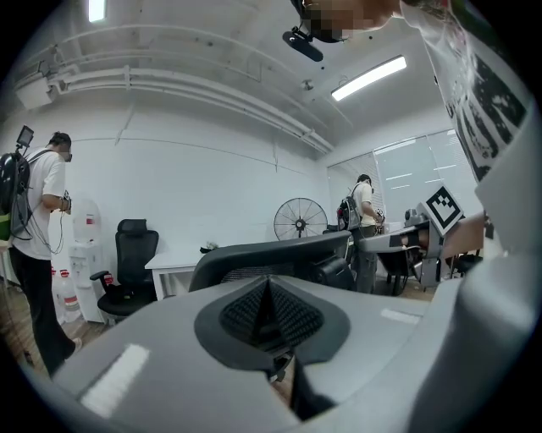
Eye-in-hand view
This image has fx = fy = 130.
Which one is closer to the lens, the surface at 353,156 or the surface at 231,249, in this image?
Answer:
The surface at 231,249
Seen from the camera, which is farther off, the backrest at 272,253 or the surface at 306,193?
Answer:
The surface at 306,193
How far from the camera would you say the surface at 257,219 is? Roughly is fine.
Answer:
Roughly 6 feet
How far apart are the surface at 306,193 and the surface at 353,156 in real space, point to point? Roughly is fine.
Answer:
Roughly 4 feet
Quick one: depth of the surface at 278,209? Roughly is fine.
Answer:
Roughly 7 feet
